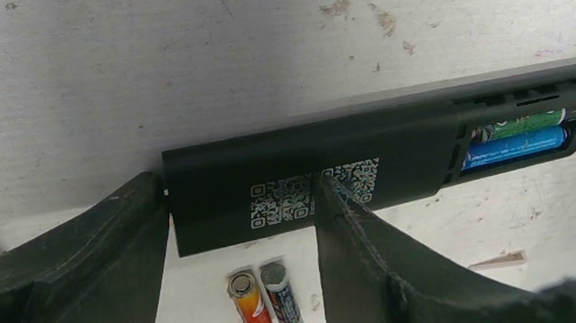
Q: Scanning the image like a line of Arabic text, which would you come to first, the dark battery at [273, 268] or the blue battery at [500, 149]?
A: The blue battery
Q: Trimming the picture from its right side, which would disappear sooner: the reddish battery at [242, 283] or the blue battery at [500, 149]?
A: The blue battery
